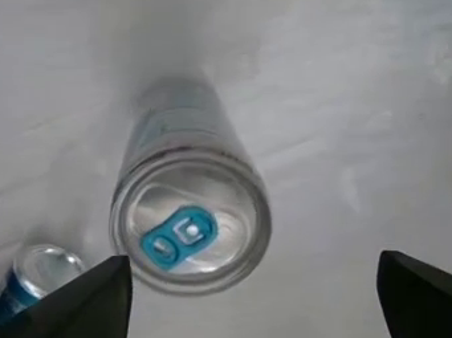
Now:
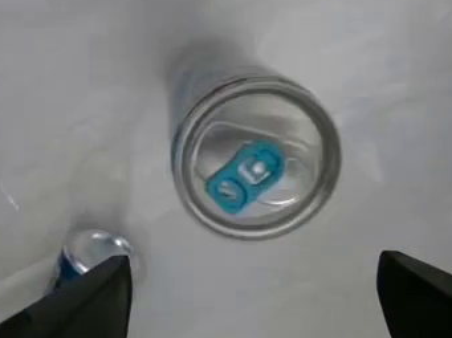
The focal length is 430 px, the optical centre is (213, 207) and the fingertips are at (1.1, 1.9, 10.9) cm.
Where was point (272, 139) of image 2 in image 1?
[207, 205]
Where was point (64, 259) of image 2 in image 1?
[12, 272]
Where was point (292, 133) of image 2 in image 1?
[228, 202]
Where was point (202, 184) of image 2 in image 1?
[137, 238]
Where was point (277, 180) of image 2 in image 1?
[209, 244]
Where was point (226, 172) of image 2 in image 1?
[160, 231]
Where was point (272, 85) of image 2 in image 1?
[210, 158]
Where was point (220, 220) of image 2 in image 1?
[153, 273]
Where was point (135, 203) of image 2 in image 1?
[93, 222]
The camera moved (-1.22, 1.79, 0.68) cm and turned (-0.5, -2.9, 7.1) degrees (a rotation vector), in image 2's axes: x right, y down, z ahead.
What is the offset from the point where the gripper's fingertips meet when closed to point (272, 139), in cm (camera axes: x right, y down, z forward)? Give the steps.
Match in image 1: (207, 205)
Lens distortion: small
Without the rotation = (207, 205) rotated by (0.5, 2.9, -7.1) degrees = (228, 201)
Shift in y = 201 - 139 = 62 px
Pixels from centre = 201 - 207 = -6 px
Depth = (focal length * move down - pixels from centre * move ahead) / shift = (430 * 1.79 - (-6) * 0.68) / 62 = (769.7 - (-4.08)) / 62 = 773.78 / 62 = 12.5 cm
Right of the camera = (x - centre x) * depth / focal length = (272 - 213) * 12.5 / 430 = 1.7 cm
Down from the camera = (y - centre y) * depth / focal length = (139 - 207) * 12.5 / 430 = -2.0 cm
Offset = (right, down, depth) - fingertips = (1.7, -2.0, 12.5) - (1.1, 1.9, 10.9) = (0.6, -3.9, 1.6) cm
Between the fingers? no
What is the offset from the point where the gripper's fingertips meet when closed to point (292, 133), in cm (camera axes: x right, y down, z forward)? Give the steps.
Match in image 1: (228, 202)
Lens distortion: small
Without the rotation = (228, 202) rotated by (0.5, 2.9, -7.1) degrees = (249, 195)
Shift in y = 195 - 133 = 62 px
Pixels from centre = 195 - 207 = -12 px
Depth = (focal length * move down - pixels from centre * move ahead) / shift = (430 * 1.79 - (-12) * 0.68) / 62 = (769.7 - (-8.16)) / 62 = 777.86 / 62 = 12.5 cm
Right of the camera = (x - centre x) * depth / focal length = (292 - 213) * 12.5 / 430 = 2.3 cm
Down from the camera = (y - centre y) * depth / focal length = (133 - 207) * 12.5 / 430 = -2.2 cm
Offset = (right, down, depth) - fingertips = (2.3, -2.2, 12.5) - (1.1, 1.9, 10.9) = (1.2, -4.1, 1.6) cm
Between the fingers? no
